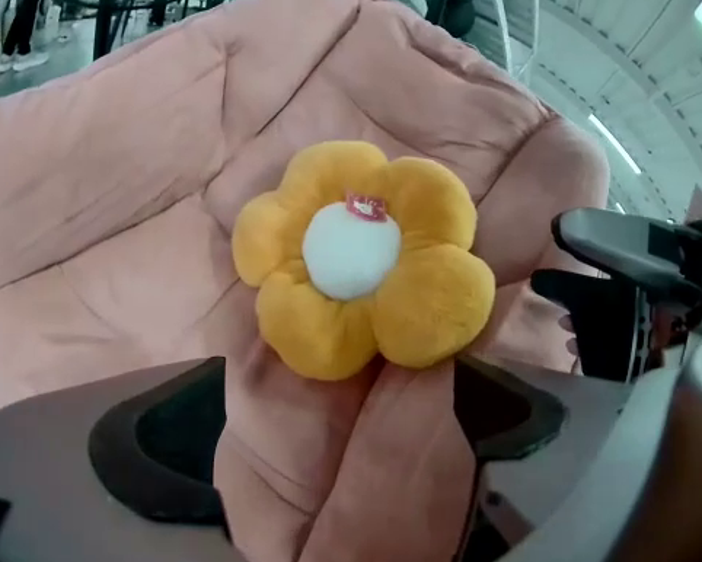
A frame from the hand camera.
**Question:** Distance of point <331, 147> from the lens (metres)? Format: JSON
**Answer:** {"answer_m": 0.251}

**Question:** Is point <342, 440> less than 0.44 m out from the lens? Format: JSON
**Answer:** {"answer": true}

